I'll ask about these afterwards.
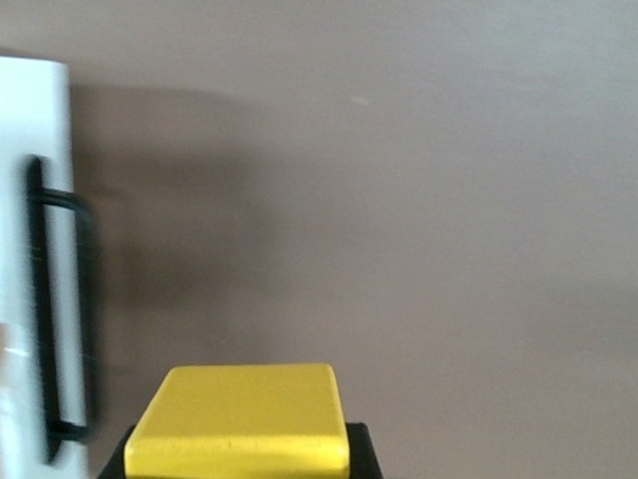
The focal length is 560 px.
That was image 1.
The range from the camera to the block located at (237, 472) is 4.6 inches.
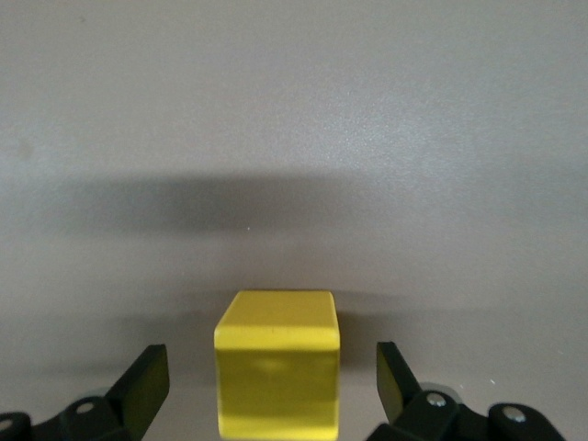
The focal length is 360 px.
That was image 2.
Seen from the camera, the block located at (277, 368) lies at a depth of 5.3 inches.
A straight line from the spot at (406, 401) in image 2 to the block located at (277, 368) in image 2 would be 1.9 inches long.
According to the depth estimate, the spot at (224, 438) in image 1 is 4.7 inches from the camera.
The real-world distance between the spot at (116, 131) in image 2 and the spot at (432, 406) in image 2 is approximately 7.1 inches.
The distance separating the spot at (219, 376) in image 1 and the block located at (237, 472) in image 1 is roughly 1.6 inches.
